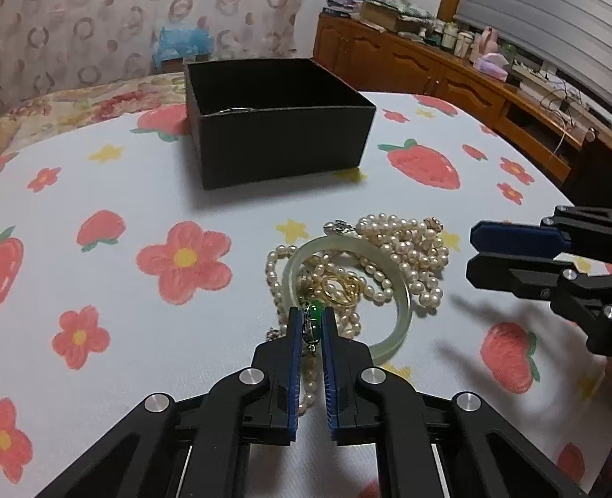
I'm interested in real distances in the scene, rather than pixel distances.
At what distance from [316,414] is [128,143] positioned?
0.260 m

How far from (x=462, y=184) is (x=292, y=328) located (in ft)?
0.780

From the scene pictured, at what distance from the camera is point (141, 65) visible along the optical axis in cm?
150.2

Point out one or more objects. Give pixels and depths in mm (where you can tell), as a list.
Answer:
- pale jade bangle (399,300)
- green-stone ring (313,312)
- black open box (280,120): 183 mm
- cluttered wooden cabinet (452,66): 1140 mm

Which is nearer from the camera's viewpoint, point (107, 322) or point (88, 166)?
point (107, 322)

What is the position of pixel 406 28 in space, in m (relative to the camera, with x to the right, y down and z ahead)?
(0.565, -1.242, 1.337)

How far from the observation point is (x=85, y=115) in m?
0.806

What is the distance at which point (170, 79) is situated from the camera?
1.026 metres

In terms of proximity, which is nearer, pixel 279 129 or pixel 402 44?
pixel 279 129

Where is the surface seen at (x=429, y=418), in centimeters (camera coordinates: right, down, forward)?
(3.3, 4.5, 6.8)

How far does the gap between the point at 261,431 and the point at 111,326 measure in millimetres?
107

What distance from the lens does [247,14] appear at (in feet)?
5.125

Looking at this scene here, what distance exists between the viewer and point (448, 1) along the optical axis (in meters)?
1.301

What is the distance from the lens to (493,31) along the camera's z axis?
41.70 inches

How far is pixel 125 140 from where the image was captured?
0.234 m

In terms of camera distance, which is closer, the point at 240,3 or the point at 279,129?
the point at 279,129

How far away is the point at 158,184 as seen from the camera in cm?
20.1

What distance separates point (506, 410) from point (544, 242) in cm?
9.5
